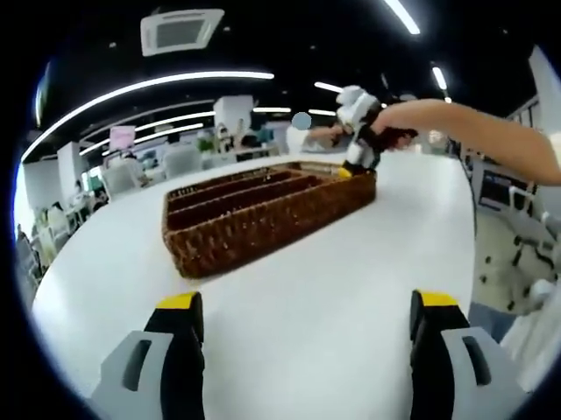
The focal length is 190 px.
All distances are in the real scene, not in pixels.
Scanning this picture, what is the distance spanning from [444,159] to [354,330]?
5.009 ft

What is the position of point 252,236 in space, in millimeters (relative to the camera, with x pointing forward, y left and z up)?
(184, 44, -21)

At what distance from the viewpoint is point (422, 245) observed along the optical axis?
7.07 inches

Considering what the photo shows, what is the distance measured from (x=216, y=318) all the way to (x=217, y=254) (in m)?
0.07

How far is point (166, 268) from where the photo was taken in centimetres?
17.0

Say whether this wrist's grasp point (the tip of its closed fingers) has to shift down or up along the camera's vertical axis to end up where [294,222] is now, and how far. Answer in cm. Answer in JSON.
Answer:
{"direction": "up", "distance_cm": 4.2}

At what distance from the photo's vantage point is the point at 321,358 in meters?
0.09

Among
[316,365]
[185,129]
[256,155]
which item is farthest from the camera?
[185,129]

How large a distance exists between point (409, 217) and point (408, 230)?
1.79 inches

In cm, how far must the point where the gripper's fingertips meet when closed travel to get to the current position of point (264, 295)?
3.2

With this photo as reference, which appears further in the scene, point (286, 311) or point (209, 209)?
point (209, 209)

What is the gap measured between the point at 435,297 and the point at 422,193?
349 mm

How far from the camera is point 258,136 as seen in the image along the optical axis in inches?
128.56

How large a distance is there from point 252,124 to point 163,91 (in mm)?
2302

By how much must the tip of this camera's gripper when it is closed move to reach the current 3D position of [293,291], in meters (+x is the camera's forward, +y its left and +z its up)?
(0.018, 0.000, -0.012)

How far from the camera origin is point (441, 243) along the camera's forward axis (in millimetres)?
175

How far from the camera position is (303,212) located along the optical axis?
0.723ft

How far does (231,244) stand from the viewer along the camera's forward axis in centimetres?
17.1

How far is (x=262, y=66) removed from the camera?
2716 mm

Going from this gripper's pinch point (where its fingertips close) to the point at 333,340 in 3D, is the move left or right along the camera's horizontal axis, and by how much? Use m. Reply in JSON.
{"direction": "right", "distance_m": 0.026}

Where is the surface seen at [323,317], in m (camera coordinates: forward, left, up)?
(0.117, -0.019, -0.072)

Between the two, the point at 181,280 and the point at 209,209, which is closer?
the point at 181,280

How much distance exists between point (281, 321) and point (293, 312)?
0.01 meters

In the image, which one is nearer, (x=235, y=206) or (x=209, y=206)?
(x=209, y=206)

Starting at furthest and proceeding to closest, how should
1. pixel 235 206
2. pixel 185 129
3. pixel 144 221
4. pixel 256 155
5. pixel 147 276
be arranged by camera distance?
pixel 185 129 → pixel 256 155 → pixel 144 221 → pixel 235 206 → pixel 147 276

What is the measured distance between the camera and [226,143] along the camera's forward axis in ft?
9.43

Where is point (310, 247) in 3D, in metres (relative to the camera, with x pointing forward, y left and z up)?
(0.201, -0.016, -0.035)
